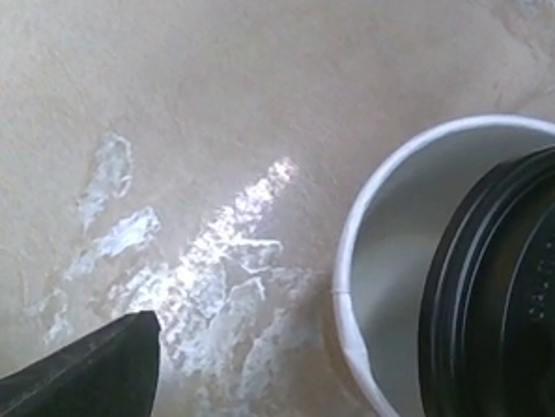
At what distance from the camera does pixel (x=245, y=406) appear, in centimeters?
It's 23.9cm away.
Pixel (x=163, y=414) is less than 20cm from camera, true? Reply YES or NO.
NO
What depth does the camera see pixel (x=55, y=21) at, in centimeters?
About 26.2cm from the camera.
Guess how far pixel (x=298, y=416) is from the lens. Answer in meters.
Approximately 0.240m.
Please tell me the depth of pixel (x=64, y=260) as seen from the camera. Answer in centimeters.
Close to 24.3cm.
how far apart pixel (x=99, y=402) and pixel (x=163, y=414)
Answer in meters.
Around 0.116m, point to point.
